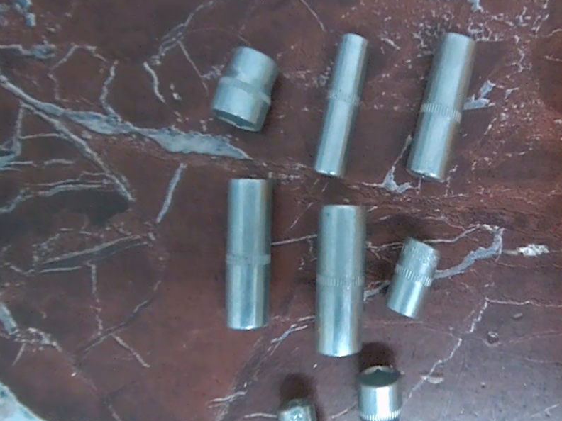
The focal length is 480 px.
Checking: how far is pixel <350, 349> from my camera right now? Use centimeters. 16.1 centimeters
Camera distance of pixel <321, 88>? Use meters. 0.176 meters
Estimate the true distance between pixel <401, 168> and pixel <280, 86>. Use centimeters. 5.3 centimeters
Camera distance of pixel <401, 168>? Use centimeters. 17.1 centimeters
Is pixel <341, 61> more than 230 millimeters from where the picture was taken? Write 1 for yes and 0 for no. 0
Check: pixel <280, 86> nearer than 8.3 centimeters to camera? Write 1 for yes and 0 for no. 0
